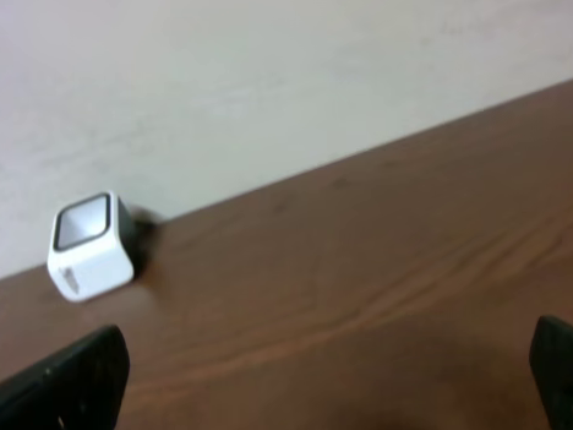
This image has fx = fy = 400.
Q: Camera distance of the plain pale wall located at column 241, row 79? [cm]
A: 54.0
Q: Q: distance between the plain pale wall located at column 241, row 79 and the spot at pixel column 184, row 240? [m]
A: 0.231
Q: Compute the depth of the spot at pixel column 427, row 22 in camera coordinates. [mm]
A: 521
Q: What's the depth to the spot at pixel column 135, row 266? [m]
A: 0.522
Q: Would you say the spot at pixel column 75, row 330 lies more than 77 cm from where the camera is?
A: no
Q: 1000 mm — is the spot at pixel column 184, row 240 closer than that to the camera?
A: yes
